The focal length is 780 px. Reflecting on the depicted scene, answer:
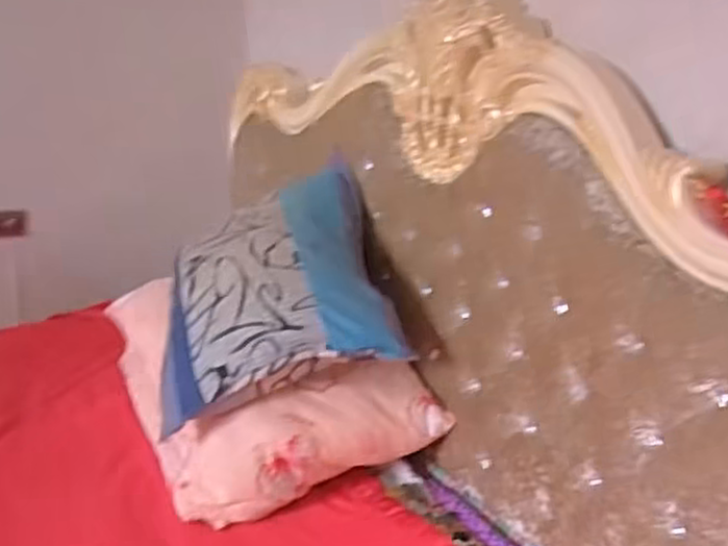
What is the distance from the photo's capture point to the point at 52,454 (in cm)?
157.2

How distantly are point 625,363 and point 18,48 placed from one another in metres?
1.92

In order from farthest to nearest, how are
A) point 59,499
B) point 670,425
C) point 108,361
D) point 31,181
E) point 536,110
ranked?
point 31,181 → point 108,361 → point 59,499 → point 536,110 → point 670,425

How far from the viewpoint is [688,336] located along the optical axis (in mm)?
988

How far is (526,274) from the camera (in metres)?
1.25

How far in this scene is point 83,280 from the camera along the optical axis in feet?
8.00

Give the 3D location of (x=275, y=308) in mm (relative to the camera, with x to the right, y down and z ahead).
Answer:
(-150, 61, 1342)

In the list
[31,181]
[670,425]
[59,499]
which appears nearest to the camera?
[670,425]

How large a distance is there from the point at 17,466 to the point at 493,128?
109.5 cm

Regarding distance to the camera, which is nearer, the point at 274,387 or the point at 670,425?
the point at 670,425

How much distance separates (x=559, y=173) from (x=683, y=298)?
297 millimetres

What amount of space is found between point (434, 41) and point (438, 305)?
19.52 inches

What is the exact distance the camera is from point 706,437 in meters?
0.95

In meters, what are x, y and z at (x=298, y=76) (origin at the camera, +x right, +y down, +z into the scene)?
(-0.180, -0.541, 2.165)

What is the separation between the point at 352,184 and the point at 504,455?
68.7 centimetres

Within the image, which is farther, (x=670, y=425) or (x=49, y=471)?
(x=49, y=471)

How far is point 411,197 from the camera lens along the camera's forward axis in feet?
5.06

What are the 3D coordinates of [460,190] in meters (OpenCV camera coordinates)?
(0.177, -0.151, 1.418)

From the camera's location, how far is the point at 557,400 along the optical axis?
3.866 ft

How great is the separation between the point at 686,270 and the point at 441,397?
54.6 cm

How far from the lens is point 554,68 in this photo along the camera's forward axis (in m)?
1.22

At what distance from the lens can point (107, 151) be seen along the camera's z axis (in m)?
2.42

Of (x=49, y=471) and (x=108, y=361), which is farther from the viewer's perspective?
(x=108, y=361)
